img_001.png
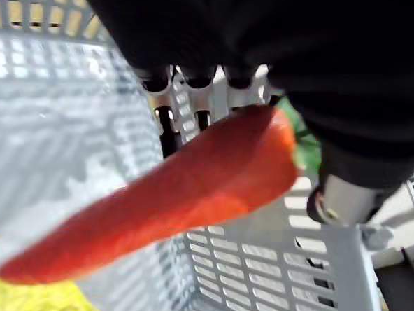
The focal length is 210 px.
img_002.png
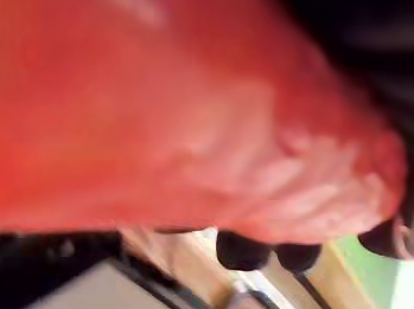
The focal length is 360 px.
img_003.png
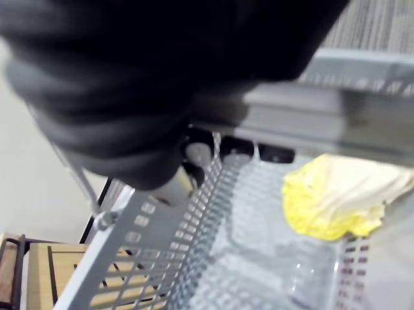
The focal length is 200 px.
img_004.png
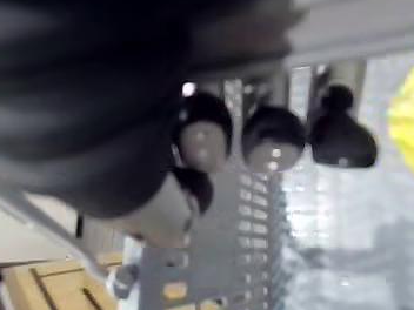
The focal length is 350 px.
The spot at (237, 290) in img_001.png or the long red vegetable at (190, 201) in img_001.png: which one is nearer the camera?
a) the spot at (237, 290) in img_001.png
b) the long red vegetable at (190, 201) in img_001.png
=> b
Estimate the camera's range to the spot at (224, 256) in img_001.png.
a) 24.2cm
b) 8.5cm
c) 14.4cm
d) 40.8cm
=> a
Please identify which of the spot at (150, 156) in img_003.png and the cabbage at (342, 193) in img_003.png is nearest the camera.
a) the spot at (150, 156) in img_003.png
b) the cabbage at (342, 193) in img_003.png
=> a
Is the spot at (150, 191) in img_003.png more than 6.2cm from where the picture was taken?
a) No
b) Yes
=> b
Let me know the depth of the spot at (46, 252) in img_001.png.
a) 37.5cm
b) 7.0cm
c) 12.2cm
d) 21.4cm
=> c
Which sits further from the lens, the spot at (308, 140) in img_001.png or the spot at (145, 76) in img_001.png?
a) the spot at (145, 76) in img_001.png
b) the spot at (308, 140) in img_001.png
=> b
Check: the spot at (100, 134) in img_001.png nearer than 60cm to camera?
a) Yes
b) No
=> a
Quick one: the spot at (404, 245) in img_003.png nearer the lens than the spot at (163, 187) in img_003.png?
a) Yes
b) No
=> b
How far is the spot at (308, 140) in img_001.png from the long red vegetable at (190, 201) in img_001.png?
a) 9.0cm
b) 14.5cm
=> a
